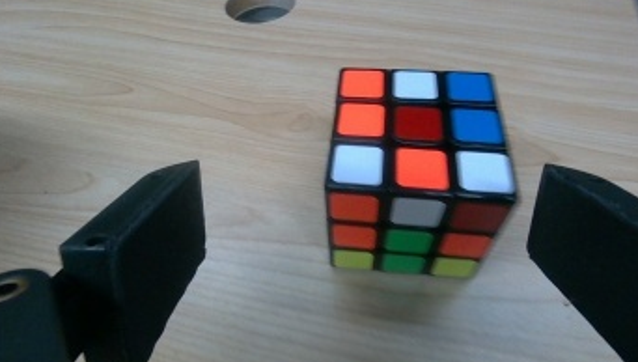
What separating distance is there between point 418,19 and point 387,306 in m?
0.192

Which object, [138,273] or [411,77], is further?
[411,77]

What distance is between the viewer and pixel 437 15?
262 millimetres

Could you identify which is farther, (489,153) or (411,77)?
(411,77)

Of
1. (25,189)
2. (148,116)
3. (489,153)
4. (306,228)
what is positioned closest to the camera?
(489,153)

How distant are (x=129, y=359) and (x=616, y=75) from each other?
263 mm

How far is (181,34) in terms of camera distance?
0.265 metres

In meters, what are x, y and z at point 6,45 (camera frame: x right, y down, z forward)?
(-0.208, -0.090, 0.269)

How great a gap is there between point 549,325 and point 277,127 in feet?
0.480

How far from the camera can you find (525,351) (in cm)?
14.1

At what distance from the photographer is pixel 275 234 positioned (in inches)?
6.83

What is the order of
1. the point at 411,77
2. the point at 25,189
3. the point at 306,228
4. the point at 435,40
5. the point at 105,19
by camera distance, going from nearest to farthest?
the point at 411,77 → the point at 306,228 → the point at 25,189 → the point at 435,40 → the point at 105,19

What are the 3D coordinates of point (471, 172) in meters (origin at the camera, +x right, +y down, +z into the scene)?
(0.046, -0.003, 0.121)

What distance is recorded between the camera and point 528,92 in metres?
0.215

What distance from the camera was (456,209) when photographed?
122 mm

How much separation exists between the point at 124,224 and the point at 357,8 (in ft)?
0.810

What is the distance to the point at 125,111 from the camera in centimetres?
22.4

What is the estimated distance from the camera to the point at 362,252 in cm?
14.9

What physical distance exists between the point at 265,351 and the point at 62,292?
3.79 inches

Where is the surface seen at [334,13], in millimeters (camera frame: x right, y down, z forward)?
(11, -113, 269)

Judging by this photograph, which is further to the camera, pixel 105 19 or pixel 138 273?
pixel 105 19

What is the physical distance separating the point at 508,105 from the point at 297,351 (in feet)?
0.527

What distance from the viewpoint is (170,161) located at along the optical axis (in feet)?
0.657
